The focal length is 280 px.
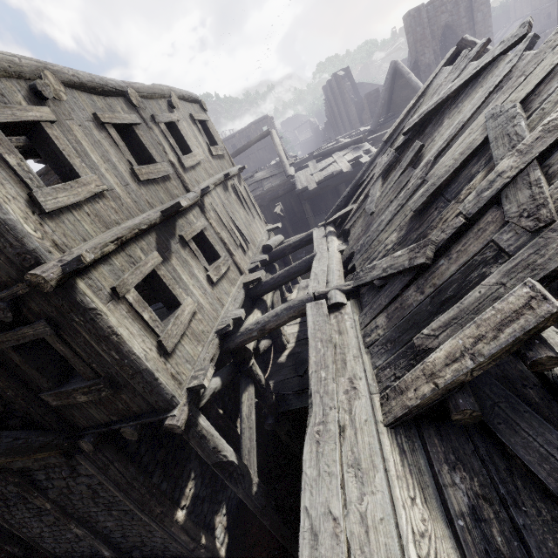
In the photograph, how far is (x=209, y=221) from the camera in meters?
7.89

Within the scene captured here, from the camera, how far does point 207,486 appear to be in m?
7.30

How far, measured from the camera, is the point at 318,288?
5754 mm

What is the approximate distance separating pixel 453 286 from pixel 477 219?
86 cm

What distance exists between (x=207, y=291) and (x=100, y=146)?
353cm

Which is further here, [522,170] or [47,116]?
[47,116]

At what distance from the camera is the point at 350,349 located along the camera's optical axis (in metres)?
4.13

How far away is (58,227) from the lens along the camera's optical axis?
13.0ft

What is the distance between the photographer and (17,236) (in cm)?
344

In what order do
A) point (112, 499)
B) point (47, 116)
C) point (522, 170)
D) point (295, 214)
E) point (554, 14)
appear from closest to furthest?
point (522, 170) < point (47, 116) < point (112, 499) < point (295, 214) < point (554, 14)

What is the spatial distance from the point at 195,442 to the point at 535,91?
7004 millimetres

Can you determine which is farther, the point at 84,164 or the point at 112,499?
the point at 112,499

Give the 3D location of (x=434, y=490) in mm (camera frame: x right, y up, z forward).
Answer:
(1318, -1791, 2363)

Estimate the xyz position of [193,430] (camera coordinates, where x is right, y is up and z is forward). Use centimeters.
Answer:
(-145, -257, 475)

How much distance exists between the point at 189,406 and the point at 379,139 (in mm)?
17875

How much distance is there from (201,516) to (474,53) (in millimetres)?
11874

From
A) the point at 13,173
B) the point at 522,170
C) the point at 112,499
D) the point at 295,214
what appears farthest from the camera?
the point at 295,214

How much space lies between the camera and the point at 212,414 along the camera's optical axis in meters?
8.31

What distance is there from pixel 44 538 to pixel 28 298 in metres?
8.21

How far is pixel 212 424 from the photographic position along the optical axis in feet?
27.1

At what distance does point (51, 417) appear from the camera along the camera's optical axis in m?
4.93

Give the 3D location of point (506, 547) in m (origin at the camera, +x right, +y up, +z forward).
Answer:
(1.59, -1.87, 1.95)
